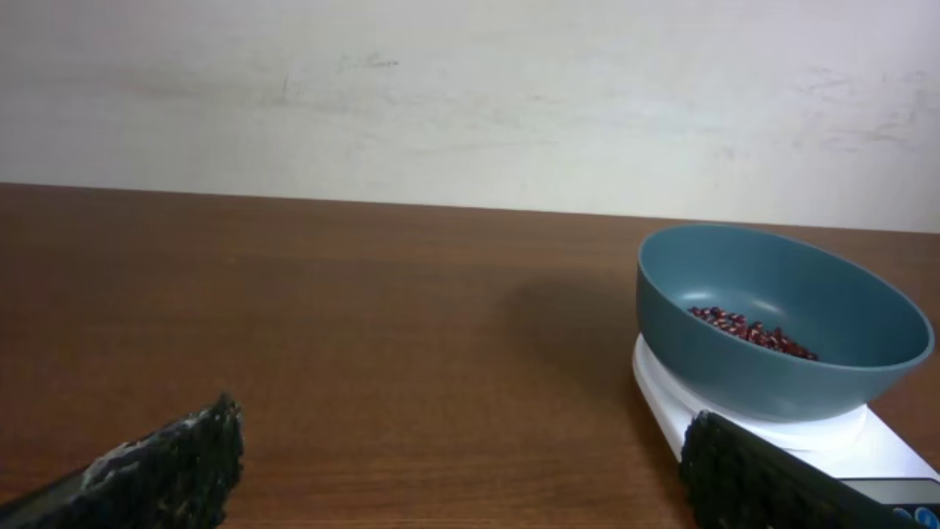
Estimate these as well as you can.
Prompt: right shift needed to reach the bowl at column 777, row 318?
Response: Yes.

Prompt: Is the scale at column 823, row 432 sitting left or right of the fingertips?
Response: Pretty sure it's right.

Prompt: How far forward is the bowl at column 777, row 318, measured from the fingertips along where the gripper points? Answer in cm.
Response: 24.5 cm or so.

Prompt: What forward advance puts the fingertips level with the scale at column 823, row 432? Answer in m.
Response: Roughly 0.144 m ahead of the tips.

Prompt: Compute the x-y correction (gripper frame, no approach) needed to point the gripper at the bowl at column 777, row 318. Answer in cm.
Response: You'd move 24.0 cm right and 12.8 cm down.

